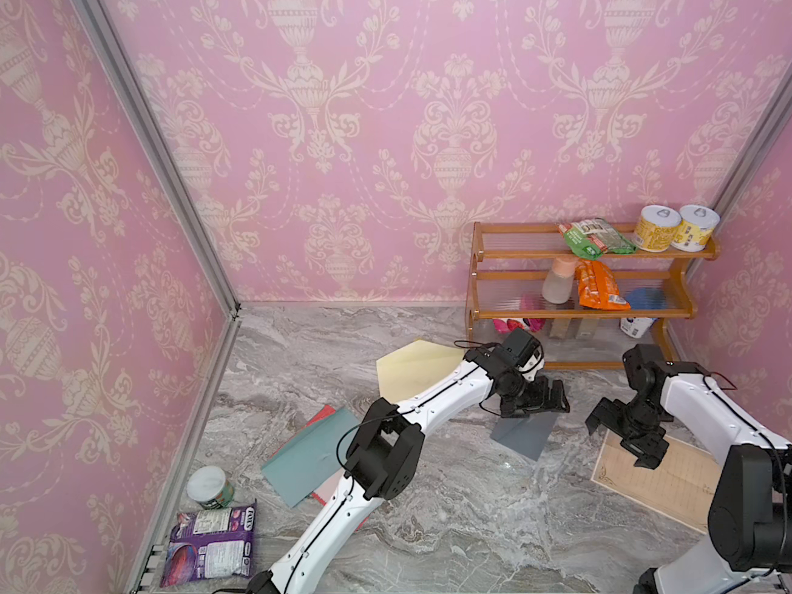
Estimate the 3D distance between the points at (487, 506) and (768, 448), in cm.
51.2
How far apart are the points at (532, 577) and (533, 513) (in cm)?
11.5
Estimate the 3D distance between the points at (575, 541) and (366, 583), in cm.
39.1
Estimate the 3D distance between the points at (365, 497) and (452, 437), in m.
0.36
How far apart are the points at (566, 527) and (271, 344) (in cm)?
80.0
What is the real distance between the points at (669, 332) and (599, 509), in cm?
59.6
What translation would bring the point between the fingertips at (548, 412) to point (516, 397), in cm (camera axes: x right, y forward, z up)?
-8.9, -9.6, 4.4
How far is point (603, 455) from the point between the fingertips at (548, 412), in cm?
14.4
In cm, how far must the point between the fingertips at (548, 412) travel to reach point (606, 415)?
15.2
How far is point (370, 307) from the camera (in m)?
1.23
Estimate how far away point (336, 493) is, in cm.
66.6
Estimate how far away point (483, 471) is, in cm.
92.9
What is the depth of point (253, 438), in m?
0.98
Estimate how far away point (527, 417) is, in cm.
98.1
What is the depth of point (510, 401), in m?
0.87
